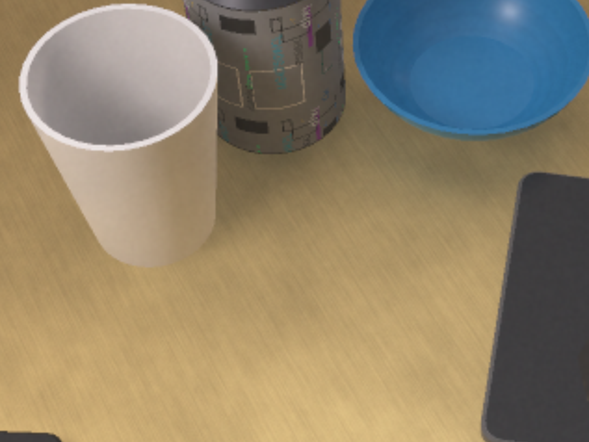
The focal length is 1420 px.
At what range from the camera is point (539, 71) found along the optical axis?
741mm

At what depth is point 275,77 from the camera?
67.6 centimetres

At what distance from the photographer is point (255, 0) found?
640 millimetres

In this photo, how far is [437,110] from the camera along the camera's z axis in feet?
2.404

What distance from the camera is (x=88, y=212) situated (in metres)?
0.662

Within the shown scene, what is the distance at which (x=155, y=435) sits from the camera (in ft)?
2.089

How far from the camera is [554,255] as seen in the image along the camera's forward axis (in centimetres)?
66.9

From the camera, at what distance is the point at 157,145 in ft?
1.981

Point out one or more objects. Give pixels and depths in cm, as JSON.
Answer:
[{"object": "bowl", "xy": [474, 47], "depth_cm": 75.7}, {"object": "phone", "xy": [560, 303], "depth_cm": 65.3}]
